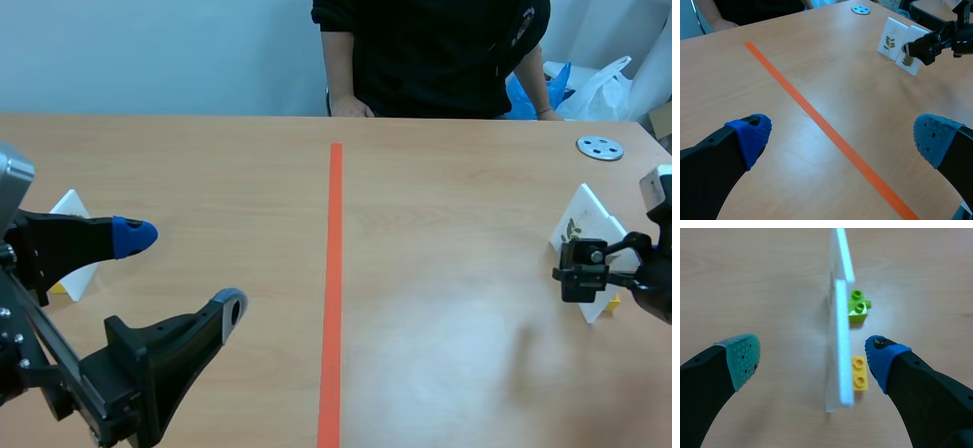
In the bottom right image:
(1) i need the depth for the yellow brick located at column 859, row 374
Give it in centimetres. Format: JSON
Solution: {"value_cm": 18.7}
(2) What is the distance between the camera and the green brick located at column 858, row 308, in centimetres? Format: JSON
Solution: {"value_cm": 20.2}
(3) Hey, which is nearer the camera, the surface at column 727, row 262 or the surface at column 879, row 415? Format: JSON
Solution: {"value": "surface at column 879, row 415"}
